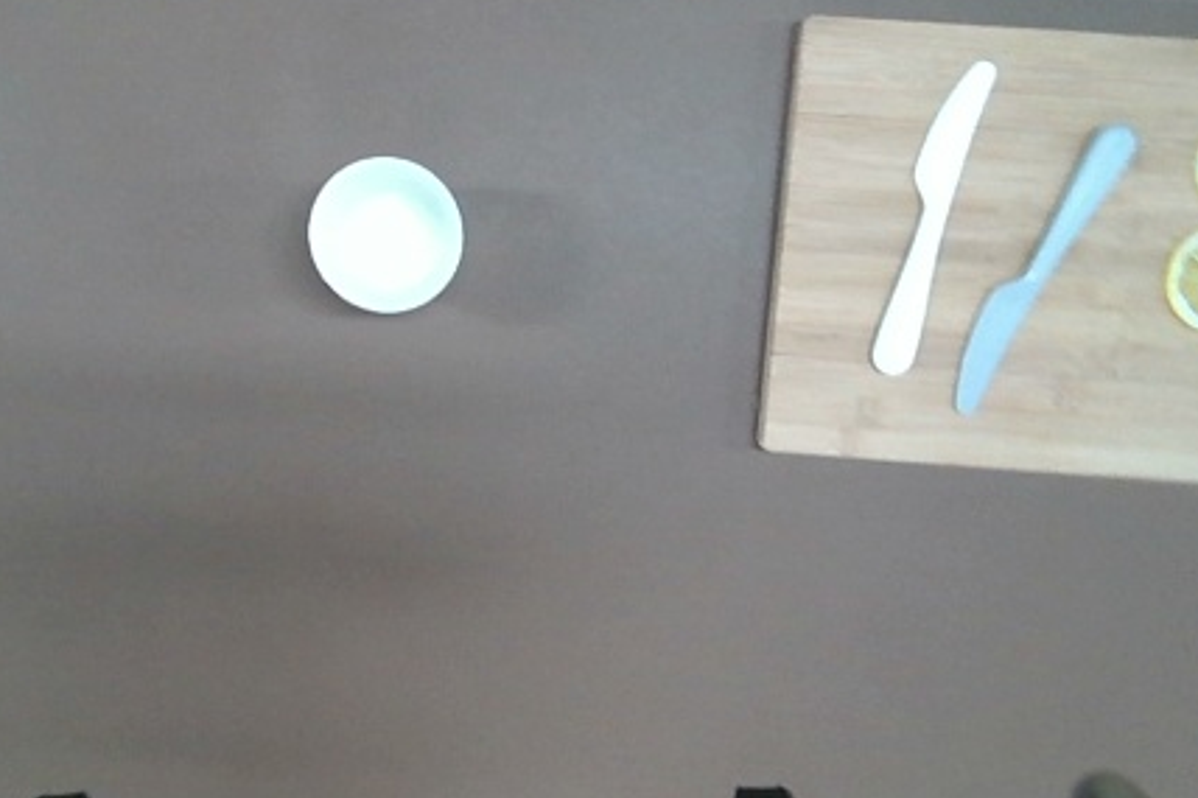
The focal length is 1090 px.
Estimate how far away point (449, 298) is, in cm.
61.7
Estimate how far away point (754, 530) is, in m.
0.627
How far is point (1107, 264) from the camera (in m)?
0.588
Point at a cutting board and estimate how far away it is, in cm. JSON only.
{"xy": [1109, 390], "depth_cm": 59.8}
